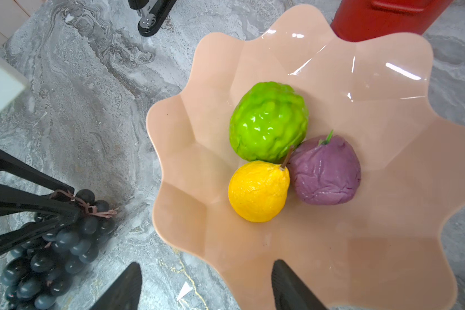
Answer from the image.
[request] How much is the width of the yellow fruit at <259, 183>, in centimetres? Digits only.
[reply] 5.0
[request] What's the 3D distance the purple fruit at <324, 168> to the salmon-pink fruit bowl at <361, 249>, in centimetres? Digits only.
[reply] 6.6
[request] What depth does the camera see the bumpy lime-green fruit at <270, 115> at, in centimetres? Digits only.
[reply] 14.8
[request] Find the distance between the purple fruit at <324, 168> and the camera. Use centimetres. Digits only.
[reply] 14.5
